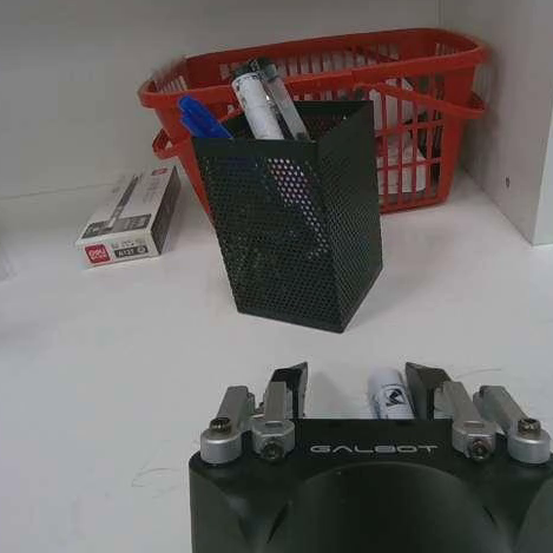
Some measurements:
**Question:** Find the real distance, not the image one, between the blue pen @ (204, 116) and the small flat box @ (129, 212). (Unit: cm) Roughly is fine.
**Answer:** 19 centimeters

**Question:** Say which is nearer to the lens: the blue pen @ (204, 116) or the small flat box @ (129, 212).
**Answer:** The blue pen is closer to the camera.

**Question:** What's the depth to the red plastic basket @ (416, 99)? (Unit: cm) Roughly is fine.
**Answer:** The depth is 30 centimeters.

